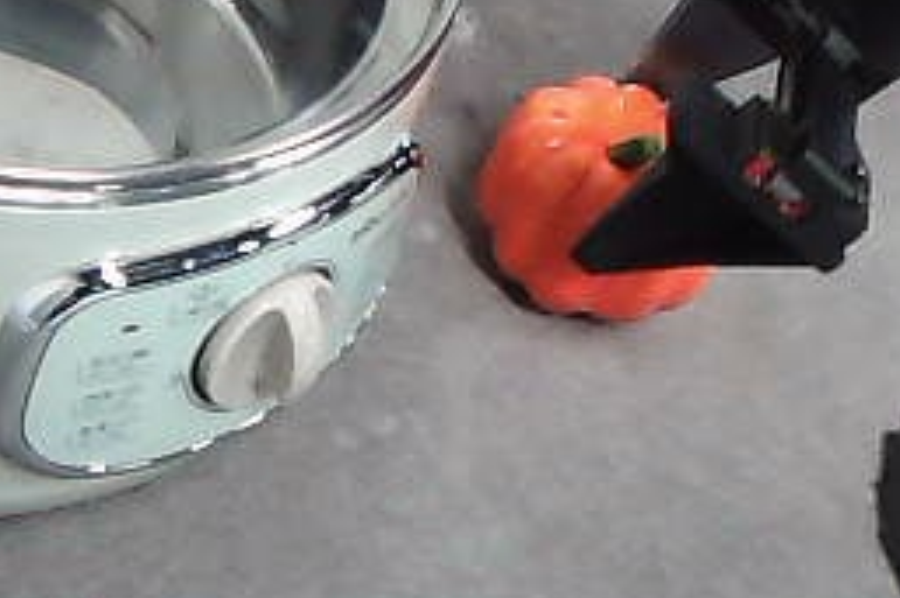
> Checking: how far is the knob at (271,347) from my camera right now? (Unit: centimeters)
Estimated at 36.0 centimeters.
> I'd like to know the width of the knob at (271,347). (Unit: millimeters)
My estimate is 38 millimeters.
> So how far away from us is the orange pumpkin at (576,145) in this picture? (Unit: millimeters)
The orange pumpkin at (576,145) sits about 501 millimeters away.
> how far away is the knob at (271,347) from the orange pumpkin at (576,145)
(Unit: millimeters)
Close to 173 millimeters.
